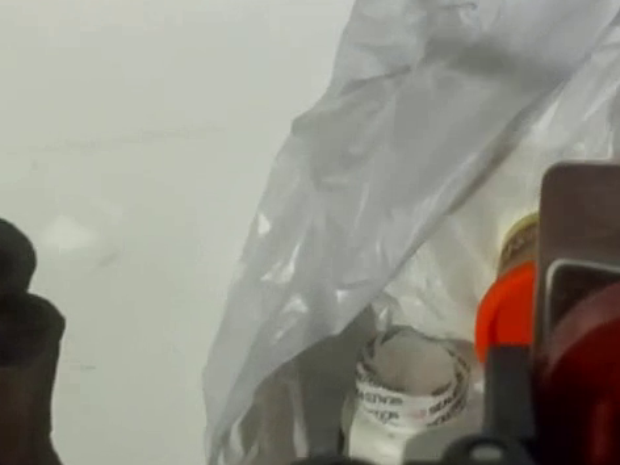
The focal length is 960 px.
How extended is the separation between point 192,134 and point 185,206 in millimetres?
28

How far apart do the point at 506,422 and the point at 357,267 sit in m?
0.137

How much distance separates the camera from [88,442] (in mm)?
411

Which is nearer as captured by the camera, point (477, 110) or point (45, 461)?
point (477, 110)

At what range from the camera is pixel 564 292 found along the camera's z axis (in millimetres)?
165

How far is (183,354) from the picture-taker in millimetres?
383

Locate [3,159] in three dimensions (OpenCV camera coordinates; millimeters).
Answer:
(-103, -24, 357)

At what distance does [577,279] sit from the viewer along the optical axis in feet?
0.537

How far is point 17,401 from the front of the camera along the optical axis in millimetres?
380

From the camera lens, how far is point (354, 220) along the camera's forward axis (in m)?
0.264

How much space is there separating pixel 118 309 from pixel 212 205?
60 mm

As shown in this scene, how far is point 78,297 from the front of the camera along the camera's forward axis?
1.241 feet

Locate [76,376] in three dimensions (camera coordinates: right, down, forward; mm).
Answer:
(-89, 57, 397)

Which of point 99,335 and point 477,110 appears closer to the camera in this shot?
point 477,110

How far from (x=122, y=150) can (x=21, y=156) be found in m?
0.035

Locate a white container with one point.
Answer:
(407,405)

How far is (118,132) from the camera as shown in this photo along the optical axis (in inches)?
13.52
